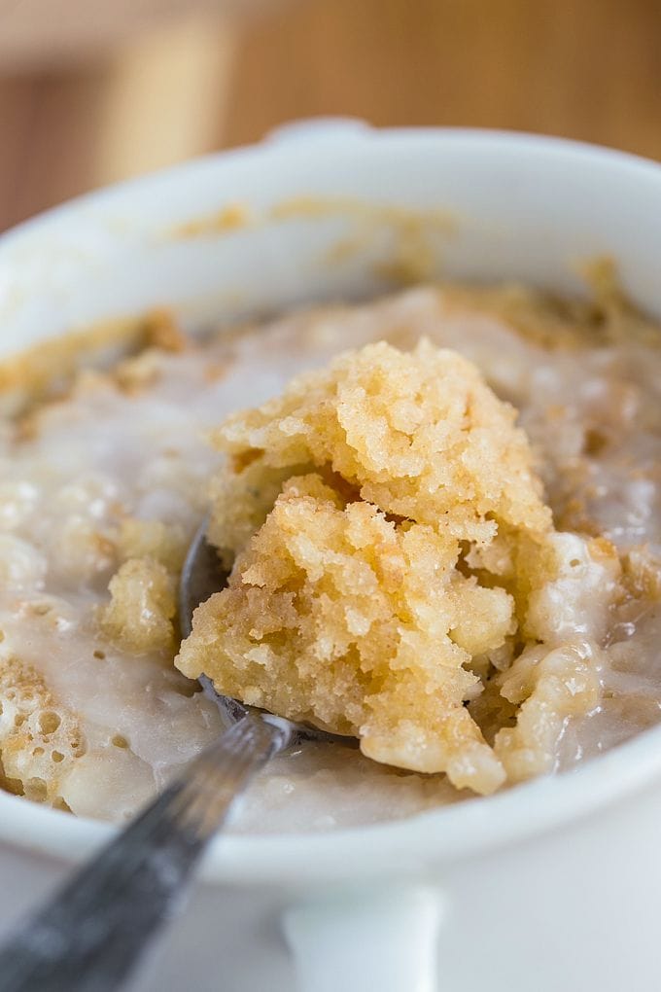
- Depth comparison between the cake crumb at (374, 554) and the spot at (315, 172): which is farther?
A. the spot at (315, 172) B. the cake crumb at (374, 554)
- A
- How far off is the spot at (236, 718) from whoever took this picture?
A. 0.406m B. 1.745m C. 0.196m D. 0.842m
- C
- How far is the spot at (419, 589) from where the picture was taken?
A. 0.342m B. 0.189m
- B
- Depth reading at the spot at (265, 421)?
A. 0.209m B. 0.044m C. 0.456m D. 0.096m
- A
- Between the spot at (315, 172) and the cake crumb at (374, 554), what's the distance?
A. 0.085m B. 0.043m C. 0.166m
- A
